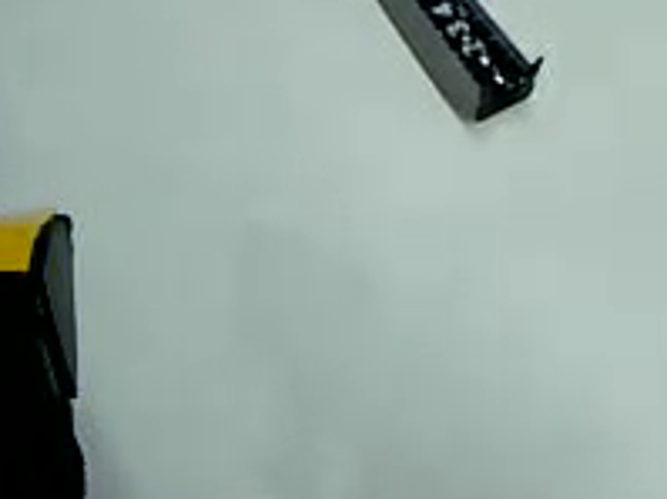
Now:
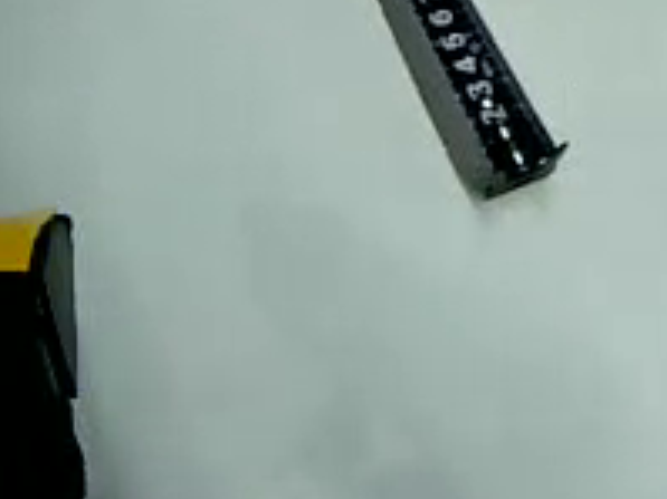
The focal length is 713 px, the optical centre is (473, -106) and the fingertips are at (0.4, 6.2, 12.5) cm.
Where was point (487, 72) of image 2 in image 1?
[462, 13]
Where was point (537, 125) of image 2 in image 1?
[515, 56]
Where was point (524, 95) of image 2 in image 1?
[498, 28]
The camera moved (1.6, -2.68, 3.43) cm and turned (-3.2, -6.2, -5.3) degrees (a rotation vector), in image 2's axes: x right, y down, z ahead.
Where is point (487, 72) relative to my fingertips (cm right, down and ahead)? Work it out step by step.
Same point in image 1: (462, 13)
Lens distortion: small
Without the rotation = (462, 13) rotated by (3.2, 6.2, 5.3) degrees = (530, -25)
Shift in y = -25 - 72 = -97 px
Pixels from centre = -25 - (-106) = 81 px
Depth = (focal length * move down - pixels from centre * move ahead) / shift = (713 * (-2.68) - 81 * 3.43) / (-97) = (-1910.84 - 277.83) / (-97) = -2188.67 / (-97) = 22.6 cm
Right of the camera ~ 0.5 cm
Down from the camera ~ 5.8 cm
Offset = (right, down, depth) - fingertips = (0.5, 5.8, 22.6) - (0.4, 6.2, 12.5) = (0.1, -0.4, 10.1) cm
Between the fingers? no
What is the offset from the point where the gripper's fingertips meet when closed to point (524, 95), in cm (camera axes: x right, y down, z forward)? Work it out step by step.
Same point in image 1: (498, 28)
Lens distortion: small
Without the rotation = (498, 28) rotated by (3.2, 6.2, 5.3) degrees = (564, -7)
Shift in y = -7 - 95 = -102 px
Pixels from centre = -7 - (-106) = 99 px
Depth = (focal length * move down - pixels from centre * move ahead) / shift = (713 * (-2.68) - 99 * 3.43) / (-102) = (-1910.84 - 339.57) / (-102) = -2250.41 / (-102) = 22.1 cm
Right of the camera ~ 1.6 cm
Down from the camera ~ 6.4 cm
Offset = (right, down, depth) - fingertips = (1.6, 6.4, 22.1) - (0.4, 6.2, 12.5) = (1.2, 0.2, 9.6) cm
Between the fingers? no
